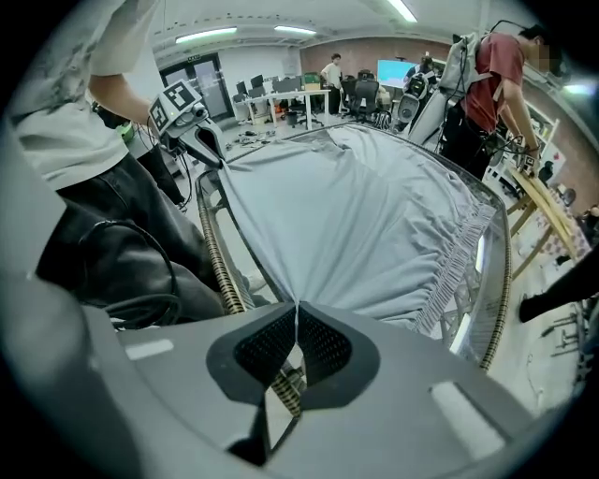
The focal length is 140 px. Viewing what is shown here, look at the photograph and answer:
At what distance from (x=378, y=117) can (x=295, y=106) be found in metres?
1.840

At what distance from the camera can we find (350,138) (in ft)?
1.187

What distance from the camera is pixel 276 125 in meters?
2.986

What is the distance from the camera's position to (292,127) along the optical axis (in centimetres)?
275.5

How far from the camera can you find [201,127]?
0.734 feet

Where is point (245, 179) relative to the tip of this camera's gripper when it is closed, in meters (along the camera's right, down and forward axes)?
(-0.100, -0.160, 0.153)

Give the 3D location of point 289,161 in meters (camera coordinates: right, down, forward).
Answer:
(-0.023, -0.158, 0.291)

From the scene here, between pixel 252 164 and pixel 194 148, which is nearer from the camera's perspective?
pixel 194 148

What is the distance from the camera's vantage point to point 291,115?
9.054 feet

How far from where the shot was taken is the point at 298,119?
9.418ft

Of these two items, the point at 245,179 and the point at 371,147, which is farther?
the point at 371,147

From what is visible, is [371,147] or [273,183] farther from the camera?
[371,147]

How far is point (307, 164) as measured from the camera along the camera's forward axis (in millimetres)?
276

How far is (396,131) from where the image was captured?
2303 mm

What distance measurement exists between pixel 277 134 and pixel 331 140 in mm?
2850

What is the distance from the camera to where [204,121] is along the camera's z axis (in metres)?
0.227

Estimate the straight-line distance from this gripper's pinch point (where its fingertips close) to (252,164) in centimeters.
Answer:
30.4

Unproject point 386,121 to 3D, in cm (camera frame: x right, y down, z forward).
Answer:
(187.7, -244.9, 231.8)

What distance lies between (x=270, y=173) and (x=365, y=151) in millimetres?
249

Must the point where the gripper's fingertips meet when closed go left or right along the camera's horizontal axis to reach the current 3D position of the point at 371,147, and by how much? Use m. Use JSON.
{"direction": "right", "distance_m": 0.199}

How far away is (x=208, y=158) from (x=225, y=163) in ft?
0.126

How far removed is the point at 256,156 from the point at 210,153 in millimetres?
112

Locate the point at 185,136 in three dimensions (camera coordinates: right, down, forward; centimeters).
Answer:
(-22.7, -19.4, 20.2)

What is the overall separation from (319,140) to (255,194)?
30.3 centimetres
